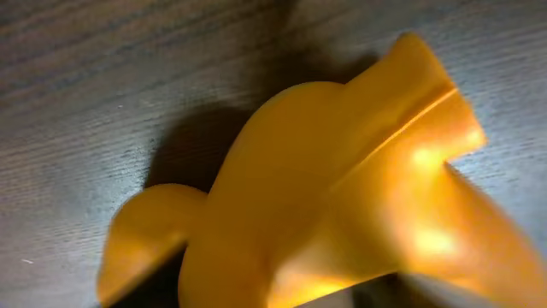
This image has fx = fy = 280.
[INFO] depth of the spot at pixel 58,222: 14 centimeters
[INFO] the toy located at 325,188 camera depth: 7 centimeters
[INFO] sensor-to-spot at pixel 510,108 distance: 10 centimeters
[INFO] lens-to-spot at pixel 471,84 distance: 10 centimeters
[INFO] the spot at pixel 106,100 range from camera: 10 centimeters
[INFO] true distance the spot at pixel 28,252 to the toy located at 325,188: 17 centimeters
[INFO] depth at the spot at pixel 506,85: 10 centimeters
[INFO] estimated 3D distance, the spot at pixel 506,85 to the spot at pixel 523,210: 7 centimeters
